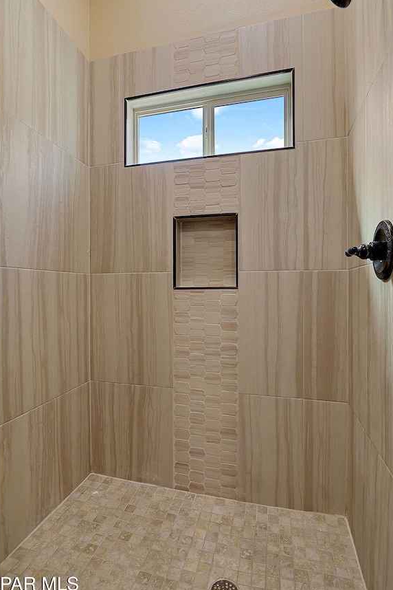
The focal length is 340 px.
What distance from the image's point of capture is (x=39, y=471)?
1453mm

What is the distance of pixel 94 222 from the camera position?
1.80m

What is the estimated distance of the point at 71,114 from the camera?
5.40 ft

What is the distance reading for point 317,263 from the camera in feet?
4.97

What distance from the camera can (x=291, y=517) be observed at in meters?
1.53

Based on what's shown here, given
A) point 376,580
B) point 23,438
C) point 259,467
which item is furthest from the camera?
point 259,467

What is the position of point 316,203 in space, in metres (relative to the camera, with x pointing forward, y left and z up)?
(1.50, -0.53, 0.41)

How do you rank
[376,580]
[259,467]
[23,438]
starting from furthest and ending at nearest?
1. [259,467]
2. [23,438]
3. [376,580]

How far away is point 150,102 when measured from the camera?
177 centimetres

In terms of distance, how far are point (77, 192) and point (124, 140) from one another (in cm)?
37

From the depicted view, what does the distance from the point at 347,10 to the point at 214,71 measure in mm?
602

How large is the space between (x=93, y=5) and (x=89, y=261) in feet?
4.65

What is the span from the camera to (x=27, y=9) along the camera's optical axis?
1.34 metres

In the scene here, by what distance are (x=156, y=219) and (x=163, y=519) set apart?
137 centimetres

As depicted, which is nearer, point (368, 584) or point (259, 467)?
point (368, 584)

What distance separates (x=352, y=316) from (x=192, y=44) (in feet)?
4.93

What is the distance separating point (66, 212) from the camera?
163 cm

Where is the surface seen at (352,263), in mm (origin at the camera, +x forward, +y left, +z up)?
(1408, -645, 131)

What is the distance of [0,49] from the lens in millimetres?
1215

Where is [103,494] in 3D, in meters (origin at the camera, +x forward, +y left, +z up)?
(1.67, 0.45, -0.97)

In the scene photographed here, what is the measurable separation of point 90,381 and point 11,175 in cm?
109

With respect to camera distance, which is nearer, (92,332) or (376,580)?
(376,580)

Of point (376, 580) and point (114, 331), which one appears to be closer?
point (376, 580)
